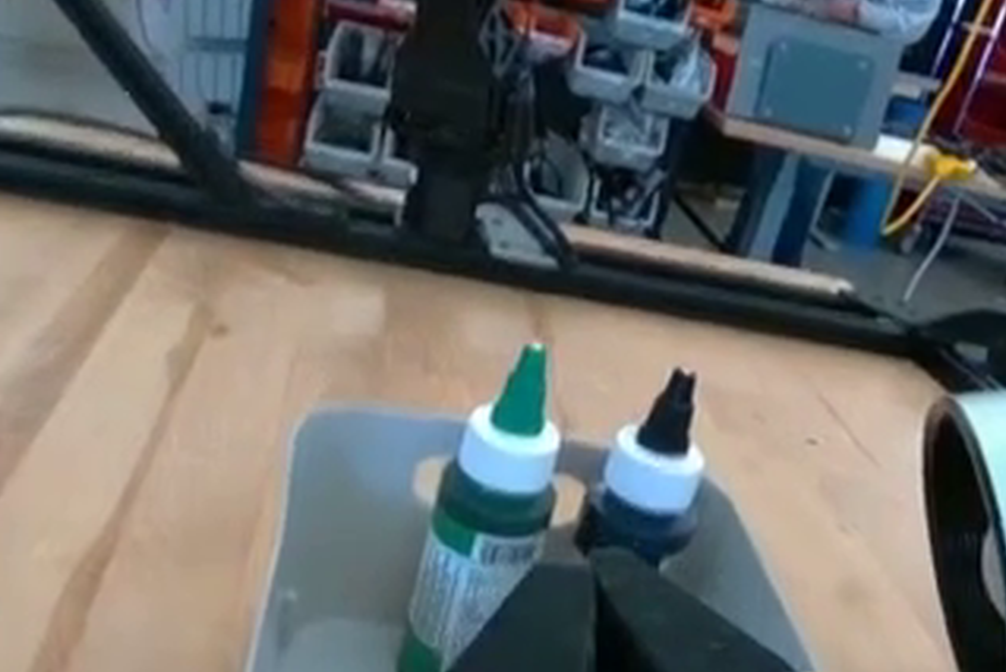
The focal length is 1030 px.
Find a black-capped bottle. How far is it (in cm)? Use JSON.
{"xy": [651, 490], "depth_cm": 29.6}
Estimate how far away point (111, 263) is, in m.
0.588
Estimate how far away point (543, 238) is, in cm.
72.5
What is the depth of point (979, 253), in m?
3.836
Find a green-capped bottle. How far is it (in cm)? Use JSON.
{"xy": [484, 541], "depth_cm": 28.9}
